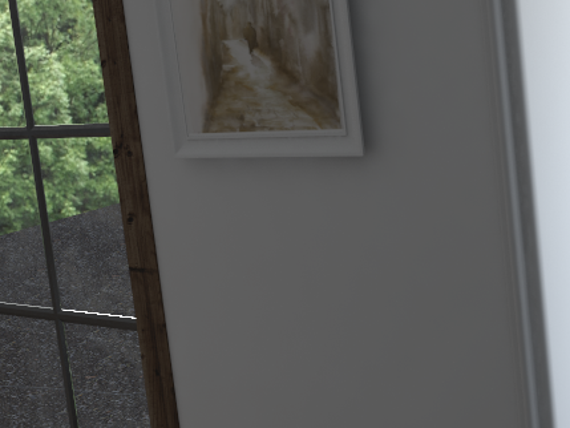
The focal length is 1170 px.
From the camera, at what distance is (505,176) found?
5.70 ft

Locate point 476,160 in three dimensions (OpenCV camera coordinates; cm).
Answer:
(29, -8, 178)

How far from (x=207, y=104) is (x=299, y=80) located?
22 cm

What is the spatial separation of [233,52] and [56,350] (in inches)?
42.5

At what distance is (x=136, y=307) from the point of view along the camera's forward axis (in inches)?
92.6

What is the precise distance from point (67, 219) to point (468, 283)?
1149mm

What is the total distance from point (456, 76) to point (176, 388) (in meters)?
0.92

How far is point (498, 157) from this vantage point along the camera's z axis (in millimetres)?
1747

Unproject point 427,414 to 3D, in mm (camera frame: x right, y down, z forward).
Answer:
(235, 328, 1943)

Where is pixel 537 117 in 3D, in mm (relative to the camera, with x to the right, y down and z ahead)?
(377, -144, 1743)

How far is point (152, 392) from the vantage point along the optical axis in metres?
2.37

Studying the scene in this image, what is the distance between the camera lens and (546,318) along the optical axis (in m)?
1.78

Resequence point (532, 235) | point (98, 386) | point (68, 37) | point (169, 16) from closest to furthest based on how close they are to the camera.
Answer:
point (532, 235), point (169, 16), point (68, 37), point (98, 386)

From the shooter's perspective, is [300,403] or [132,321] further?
[132,321]

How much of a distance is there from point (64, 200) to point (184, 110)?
2.11ft

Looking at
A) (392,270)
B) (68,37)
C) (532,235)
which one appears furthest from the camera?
(68,37)

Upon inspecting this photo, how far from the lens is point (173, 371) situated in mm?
2325

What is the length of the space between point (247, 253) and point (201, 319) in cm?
20

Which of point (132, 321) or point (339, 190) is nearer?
point (339, 190)

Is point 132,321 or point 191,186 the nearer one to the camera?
point 191,186

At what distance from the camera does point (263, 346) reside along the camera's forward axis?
2152 mm

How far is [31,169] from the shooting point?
2.72 meters

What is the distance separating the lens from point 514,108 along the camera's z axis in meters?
1.73
